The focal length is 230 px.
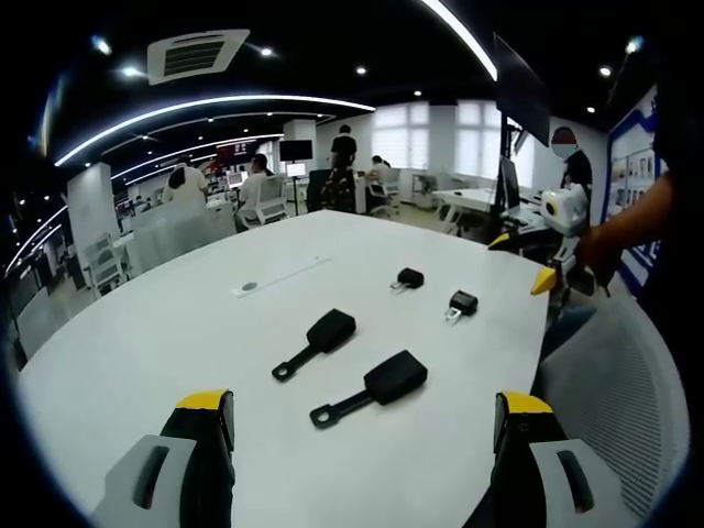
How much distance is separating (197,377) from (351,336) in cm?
27.8

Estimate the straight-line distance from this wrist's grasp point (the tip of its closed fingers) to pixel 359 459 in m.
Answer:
0.16

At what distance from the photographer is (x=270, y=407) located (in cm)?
25.8

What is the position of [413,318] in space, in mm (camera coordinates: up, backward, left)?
(-68, -418, -92)

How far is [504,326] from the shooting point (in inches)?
14.97

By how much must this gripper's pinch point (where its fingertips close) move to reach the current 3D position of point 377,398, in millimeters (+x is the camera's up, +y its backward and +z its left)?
(-85, -144, -15)

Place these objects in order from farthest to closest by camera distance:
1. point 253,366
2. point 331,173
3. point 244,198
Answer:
point 331,173
point 244,198
point 253,366

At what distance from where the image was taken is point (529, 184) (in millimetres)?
2768

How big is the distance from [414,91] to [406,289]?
476.3 cm

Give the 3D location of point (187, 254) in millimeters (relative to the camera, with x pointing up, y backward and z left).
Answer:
(120, -805, 772)

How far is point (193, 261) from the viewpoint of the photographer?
0.73 meters

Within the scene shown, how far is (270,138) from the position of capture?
5090 millimetres

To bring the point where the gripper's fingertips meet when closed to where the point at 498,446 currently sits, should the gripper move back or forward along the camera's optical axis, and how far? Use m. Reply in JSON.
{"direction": "back", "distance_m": 0.052}

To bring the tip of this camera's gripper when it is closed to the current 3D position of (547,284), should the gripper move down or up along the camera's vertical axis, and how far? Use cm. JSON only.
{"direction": "up", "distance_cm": 5.5}

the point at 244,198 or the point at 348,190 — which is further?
the point at 348,190

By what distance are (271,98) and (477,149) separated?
3985mm

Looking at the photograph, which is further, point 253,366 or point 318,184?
point 318,184

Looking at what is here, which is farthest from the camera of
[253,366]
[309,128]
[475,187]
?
[309,128]

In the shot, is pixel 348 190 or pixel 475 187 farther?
pixel 475 187

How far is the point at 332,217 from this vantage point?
113.7cm

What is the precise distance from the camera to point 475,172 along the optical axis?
3.47m

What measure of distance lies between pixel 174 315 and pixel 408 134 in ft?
16.18

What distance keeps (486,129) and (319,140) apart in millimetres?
4343

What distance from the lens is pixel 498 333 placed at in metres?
0.36

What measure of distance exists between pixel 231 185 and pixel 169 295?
118.16 inches

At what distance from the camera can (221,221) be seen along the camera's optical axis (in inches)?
100.64

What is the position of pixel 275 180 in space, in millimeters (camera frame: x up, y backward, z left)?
(1220, -2481, 1055)
